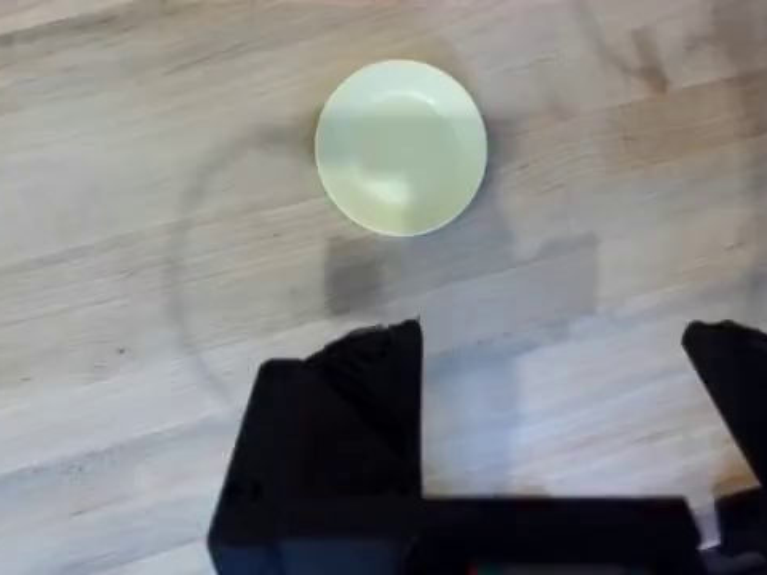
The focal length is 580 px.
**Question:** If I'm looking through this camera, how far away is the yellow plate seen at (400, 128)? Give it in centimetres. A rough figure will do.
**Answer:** The range from the camera to the yellow plate seen at (400, 128) is 39 cm.

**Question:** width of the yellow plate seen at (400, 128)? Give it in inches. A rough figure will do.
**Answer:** Width-wise, the yellow plate seen at (400, 128) comes in at 5 in.

